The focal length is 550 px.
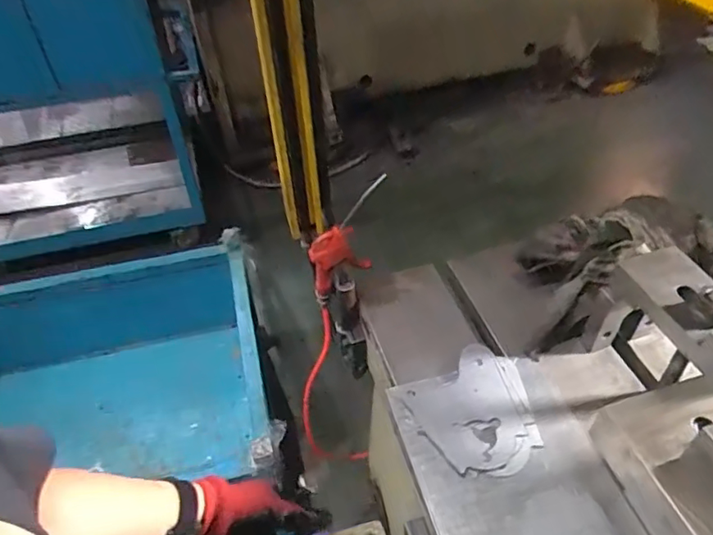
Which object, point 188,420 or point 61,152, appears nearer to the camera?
point 188,420

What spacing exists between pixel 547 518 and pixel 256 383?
0.949 m

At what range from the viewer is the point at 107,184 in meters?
2.403

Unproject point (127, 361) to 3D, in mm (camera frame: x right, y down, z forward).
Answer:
(-713, 292, 1710)

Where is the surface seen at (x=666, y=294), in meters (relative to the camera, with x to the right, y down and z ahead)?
(0.332, 0.029, 0.588)

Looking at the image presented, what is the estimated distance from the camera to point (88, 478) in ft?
1.496

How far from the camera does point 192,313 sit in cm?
171.8

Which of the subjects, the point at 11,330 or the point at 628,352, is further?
the point at 11,330

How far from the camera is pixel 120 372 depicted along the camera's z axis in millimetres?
1704

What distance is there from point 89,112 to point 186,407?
5.373 feet

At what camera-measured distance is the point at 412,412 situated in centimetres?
65.5

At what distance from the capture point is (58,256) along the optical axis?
218.9cm

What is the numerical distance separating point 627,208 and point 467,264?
0.819ft

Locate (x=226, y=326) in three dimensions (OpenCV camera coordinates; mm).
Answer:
(-410, 188, 1734)

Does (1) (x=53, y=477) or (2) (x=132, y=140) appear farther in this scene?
(2) (x=132, y=140)

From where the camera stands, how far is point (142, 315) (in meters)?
1.707

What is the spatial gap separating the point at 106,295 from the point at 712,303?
158.0 cm

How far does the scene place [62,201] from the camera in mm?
2334

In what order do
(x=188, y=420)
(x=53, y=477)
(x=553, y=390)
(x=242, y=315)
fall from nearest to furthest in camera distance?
(x=53, y=477) → (x=553, y=390) → (x=242, y=315) → (x=188, y=420)

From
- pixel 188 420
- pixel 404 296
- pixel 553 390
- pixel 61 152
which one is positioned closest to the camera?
pixel 553 390

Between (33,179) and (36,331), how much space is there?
104.5 cm

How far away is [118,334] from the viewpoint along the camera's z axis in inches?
67.34

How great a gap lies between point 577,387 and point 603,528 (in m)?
0.168
